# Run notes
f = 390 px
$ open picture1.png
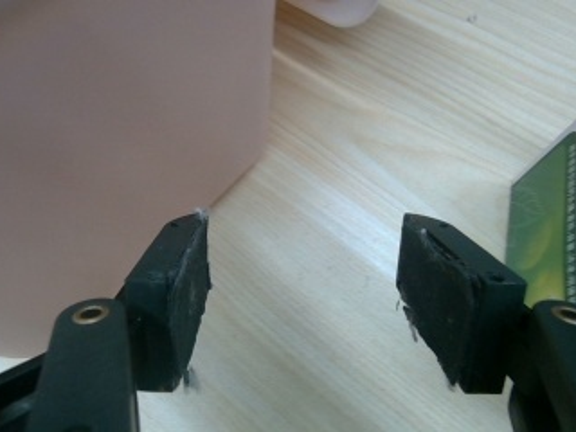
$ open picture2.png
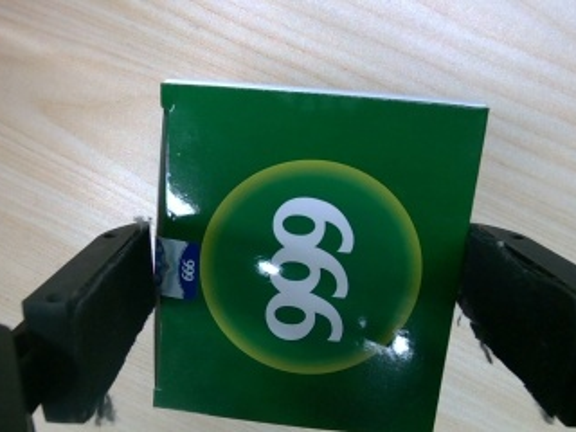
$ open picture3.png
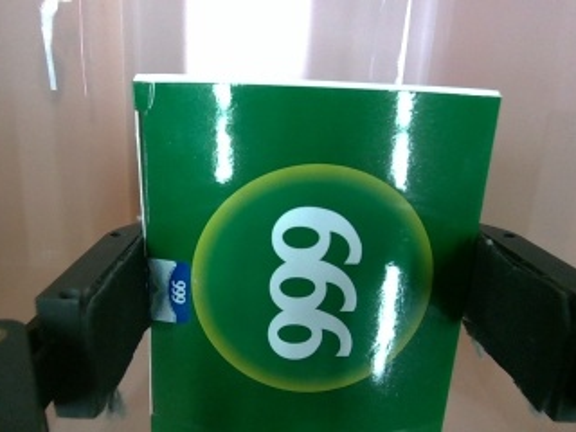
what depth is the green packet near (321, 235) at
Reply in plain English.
About 8.4 cm from the camera.
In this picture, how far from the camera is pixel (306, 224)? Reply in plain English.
I'd say 8.4 cm.
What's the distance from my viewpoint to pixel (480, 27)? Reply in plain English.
Roughly 18.5 cm from the viewpoint.
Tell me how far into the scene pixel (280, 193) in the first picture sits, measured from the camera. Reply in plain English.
Roughly 18.8 cm from the viewpoint.
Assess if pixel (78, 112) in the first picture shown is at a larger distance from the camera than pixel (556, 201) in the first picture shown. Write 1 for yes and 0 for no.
0
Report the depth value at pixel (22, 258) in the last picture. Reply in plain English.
About 19.4 cm.
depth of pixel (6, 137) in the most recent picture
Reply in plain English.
Approximately 17.9 cm.
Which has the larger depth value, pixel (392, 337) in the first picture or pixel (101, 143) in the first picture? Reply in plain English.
Pixel (392, 337) in the first picture.
